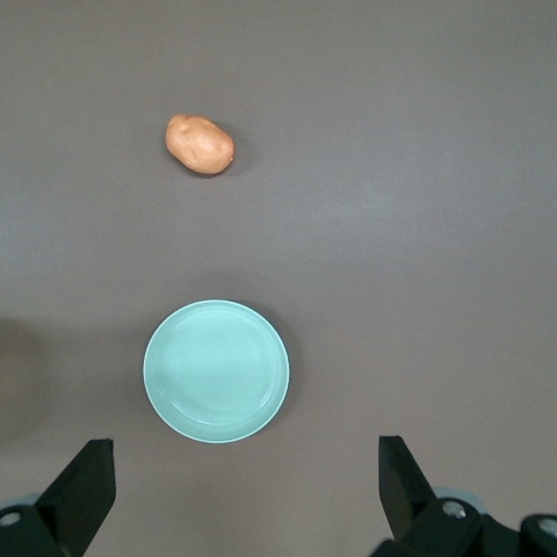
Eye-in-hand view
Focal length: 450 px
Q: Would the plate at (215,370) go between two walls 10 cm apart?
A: no
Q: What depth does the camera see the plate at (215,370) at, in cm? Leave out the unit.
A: 62.6
